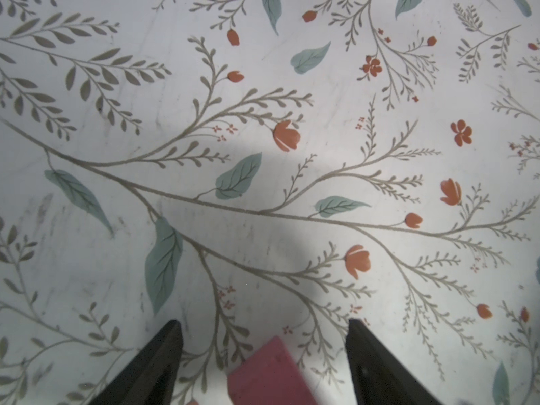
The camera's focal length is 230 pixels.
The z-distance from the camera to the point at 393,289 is 124 millimetres.
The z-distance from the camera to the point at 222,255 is 109 millimetres.
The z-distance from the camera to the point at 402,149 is 139 millimetres.
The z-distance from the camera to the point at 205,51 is 125 millimetres.
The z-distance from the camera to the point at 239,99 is 124 millimetres.
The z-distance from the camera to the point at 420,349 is 121 millimetres.
